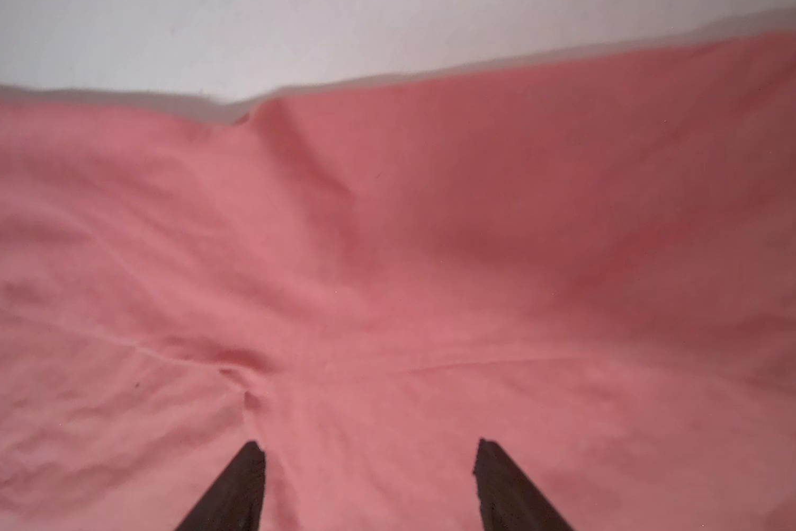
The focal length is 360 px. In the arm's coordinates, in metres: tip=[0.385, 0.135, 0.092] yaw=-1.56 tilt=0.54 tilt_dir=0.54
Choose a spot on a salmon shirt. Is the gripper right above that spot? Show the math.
Salmon shirt: pixel (373, 272)
Spot straight below the gripper: (410, 370)
Error right in the image ≈ -0.018 m
Error up in the image ≈ 0.043 m
Image right, in the arm's axes = (cos(yaw), sin(yaw)) = (cos(-1.56), sin(-1.56)) = (0.011, -1.000)
Image up, in the arm's axes = (-sin(yaw), cos(yaw)) = (1.000, 0.011)
Move = error right × image right + error up × image up = -0.018 × (0.011, -1.000) + 0.043 × (1.000, 0.011) = (0.043, 0.018) m
Goal = tip + move = (0.385, 0.135) + (0.043, 0.018) = (0.428, 0.153) m
Length of the move = √(0.043² + 0.018²) = 0.047 m
Lined up (within 0.02 m)? 0.047 ≥ 0.02, so no
